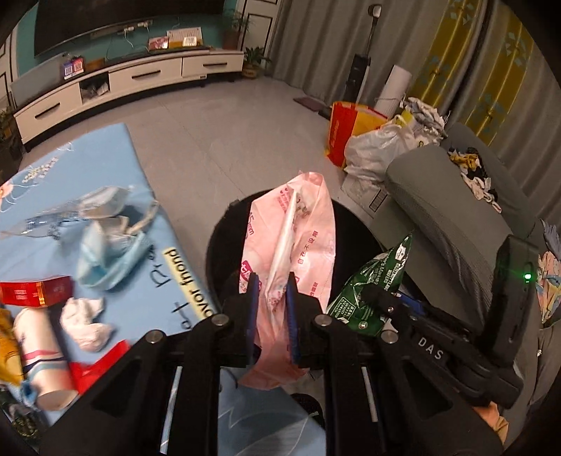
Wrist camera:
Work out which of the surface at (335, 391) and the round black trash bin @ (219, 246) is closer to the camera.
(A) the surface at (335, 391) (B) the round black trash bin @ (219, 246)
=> (A)
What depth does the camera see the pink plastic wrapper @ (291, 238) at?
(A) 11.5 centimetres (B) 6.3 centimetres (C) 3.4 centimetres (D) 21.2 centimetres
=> (A)
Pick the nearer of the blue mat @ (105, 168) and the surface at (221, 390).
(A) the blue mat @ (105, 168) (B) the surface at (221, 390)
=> (B)
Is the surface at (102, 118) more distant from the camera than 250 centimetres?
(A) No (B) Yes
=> (A)
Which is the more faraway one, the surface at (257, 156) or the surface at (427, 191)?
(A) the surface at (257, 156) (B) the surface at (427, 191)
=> (A)
